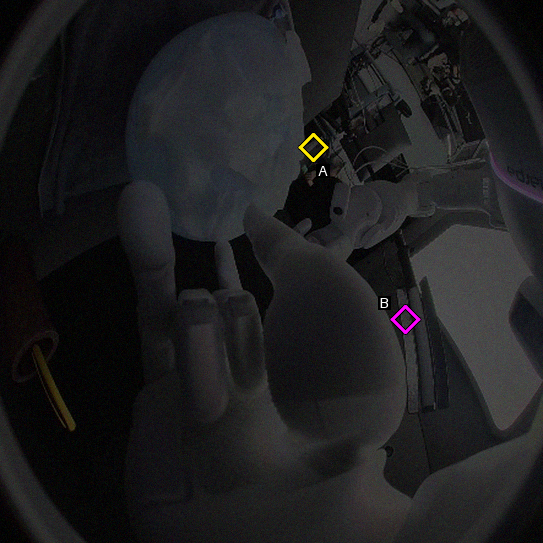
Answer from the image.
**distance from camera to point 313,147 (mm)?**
Roughly 1330 mm

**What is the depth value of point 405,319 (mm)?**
Roughly 472 mm

